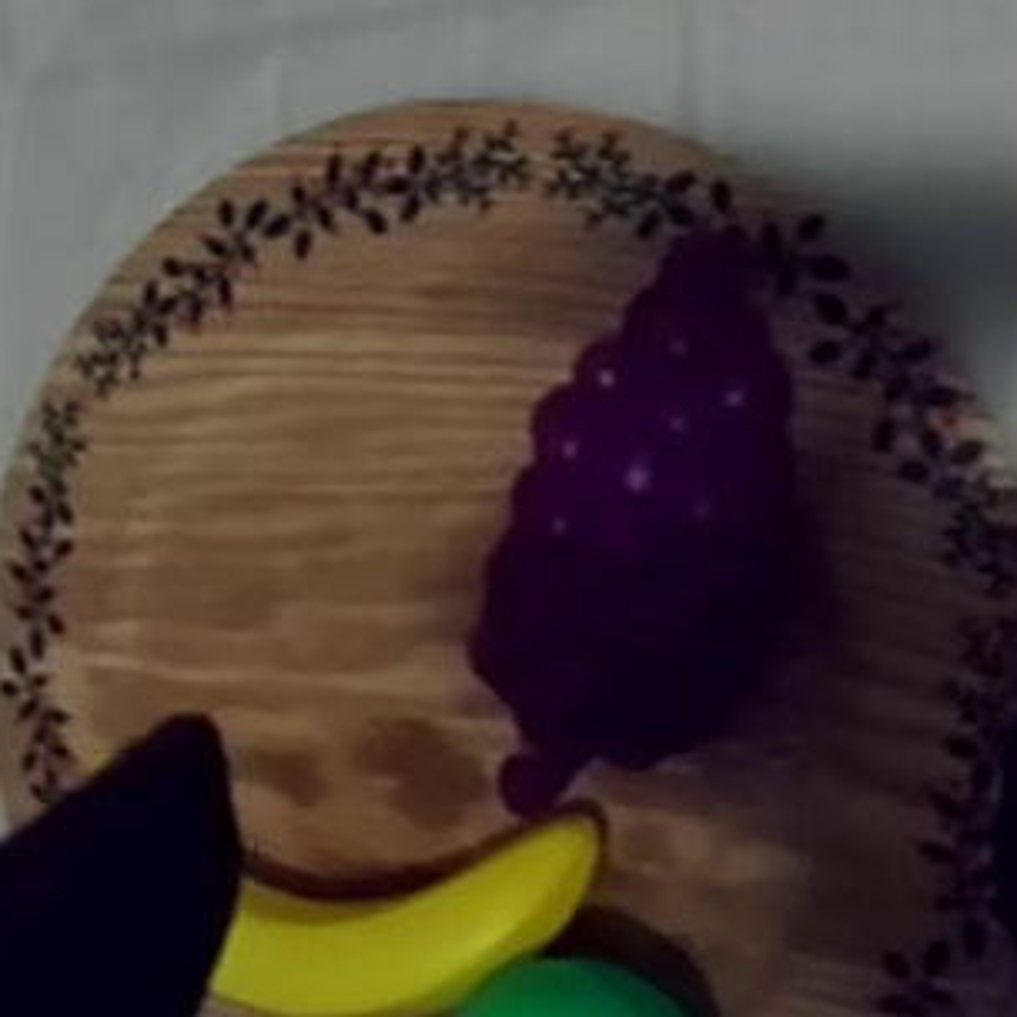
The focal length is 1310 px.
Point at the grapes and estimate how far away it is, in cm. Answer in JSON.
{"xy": [643, 526], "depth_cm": 25.7}
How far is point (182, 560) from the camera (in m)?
0.34
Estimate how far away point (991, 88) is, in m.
0.29
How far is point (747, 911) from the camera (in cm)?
29.4
